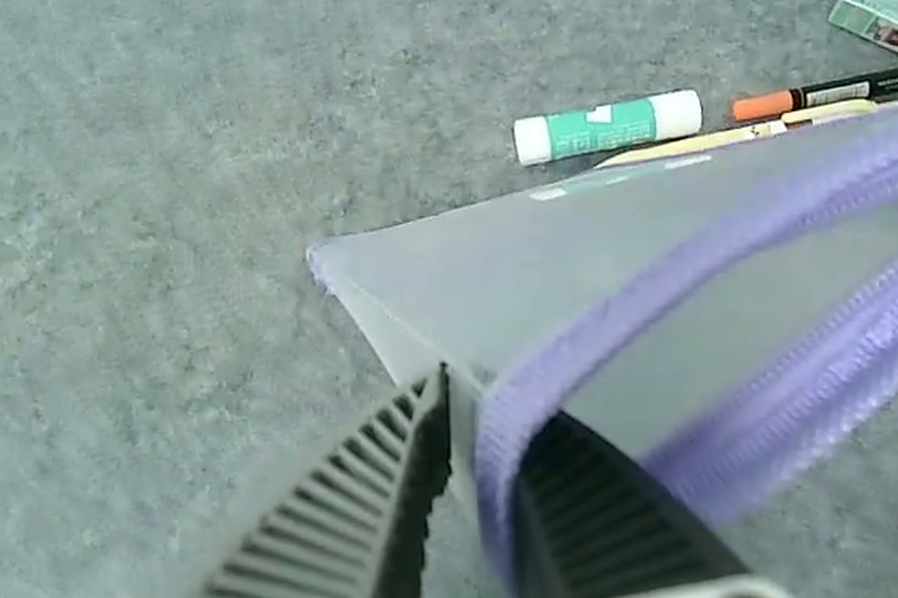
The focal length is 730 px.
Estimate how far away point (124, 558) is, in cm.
25.9
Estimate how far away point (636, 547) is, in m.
0.086
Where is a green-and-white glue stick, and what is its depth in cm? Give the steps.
Pixel: (671, 115)
Opposite edges: (516, 143), (700, 109)
Span in the image = √((700 - 516)² + (143 - 109)²) = 187 px
Physical span ≈ 8.2 cm
Distance from the camera = focal length × physical span / span in the image = 730 × 8.2 / 187 = 32.0 cm
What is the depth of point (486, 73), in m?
0.345
